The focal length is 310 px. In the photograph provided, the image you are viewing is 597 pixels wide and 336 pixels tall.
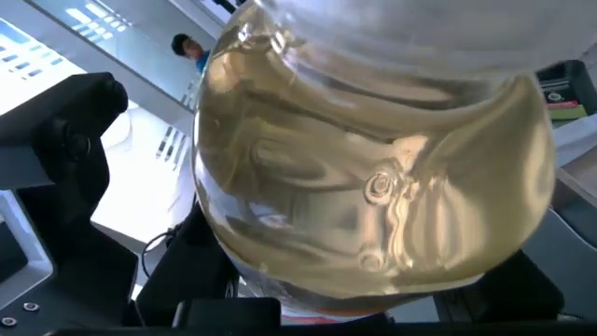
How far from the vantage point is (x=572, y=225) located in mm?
1030

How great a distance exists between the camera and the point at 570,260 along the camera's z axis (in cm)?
97.7
